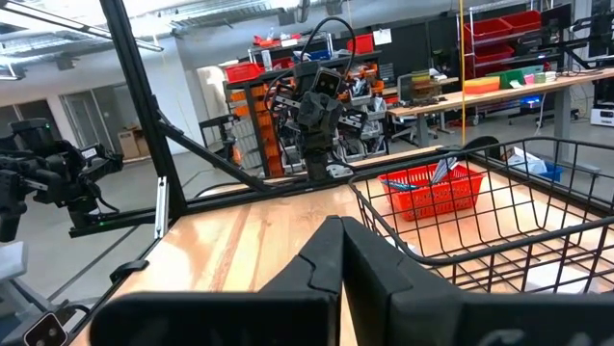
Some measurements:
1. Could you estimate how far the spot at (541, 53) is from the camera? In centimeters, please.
About 348.1 centimeters from the camera.
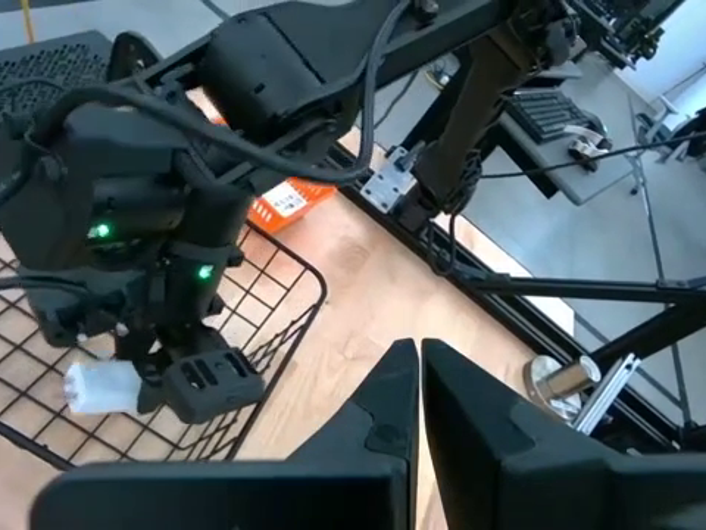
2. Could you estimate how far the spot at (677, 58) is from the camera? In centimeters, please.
About 455.8 centimeters from the camera.
